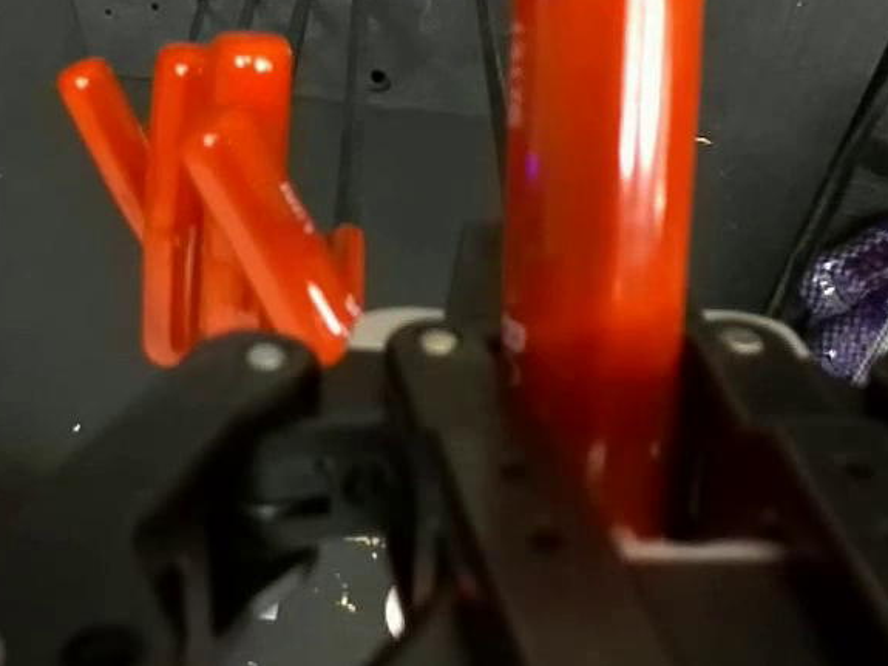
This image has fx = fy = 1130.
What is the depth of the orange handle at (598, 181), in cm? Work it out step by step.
Physical span ≈ 2.1 cm
Endpoints: (506, 176), (691, 187)
Apparent span = sqrt((691 - 506)^2 + (187 - 176)^2) = 185 px
Distance from the camera = focal length * physical span / apparent span = 1130 * 2.1 / 185 = 12.8 cm
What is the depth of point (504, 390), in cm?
11.6
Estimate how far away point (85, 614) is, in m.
0.09
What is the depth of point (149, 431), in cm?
10.9
